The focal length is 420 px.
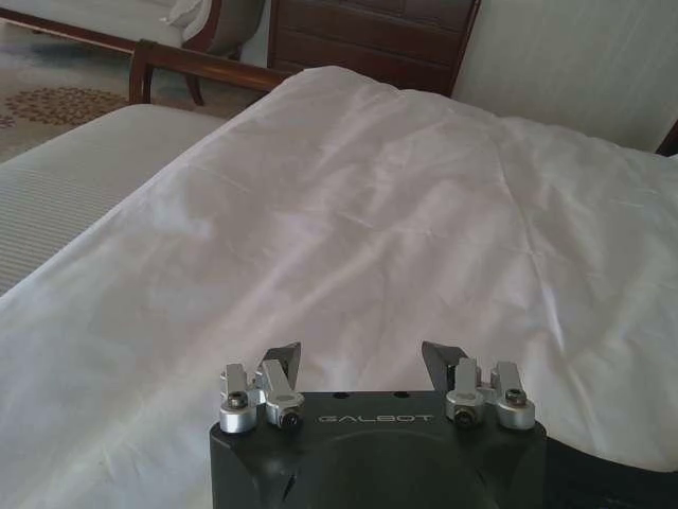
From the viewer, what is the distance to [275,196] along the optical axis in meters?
0.534

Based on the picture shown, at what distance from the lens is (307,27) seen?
2402 millimetres

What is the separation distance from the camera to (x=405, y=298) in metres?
0.420

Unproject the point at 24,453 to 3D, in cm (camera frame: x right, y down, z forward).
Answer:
(-17.8, 10.9, 23.3)

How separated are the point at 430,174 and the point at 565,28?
2682mm

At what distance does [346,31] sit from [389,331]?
7.990 ft

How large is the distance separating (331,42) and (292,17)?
10.11 inches

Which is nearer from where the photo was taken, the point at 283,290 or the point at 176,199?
the point at 283,290

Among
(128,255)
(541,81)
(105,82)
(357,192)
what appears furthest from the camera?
(541,81)

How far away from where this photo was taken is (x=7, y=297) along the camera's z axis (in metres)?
0.315

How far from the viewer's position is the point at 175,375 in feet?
0.963

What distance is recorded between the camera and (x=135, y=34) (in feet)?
7.642

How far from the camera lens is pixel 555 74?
2769mm

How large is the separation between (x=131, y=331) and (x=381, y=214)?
13.27 inches

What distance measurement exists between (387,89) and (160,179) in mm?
737

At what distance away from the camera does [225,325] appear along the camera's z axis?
0.343m

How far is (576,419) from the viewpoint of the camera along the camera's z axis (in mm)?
332

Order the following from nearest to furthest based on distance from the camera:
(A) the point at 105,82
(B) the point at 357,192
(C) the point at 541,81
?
(B) the point at 357,192, (A) the point at 105,82, (C) the point at 541,81

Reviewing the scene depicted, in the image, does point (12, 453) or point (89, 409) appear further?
point (89, 409)

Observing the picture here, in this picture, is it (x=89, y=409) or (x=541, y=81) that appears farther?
(x=541, y=81)

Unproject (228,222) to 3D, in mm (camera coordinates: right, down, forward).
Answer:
(-124, -42, 460)

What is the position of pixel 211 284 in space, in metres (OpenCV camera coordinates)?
(-0.118, 0.023, 0.379)

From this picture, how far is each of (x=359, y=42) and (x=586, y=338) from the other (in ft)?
7.866
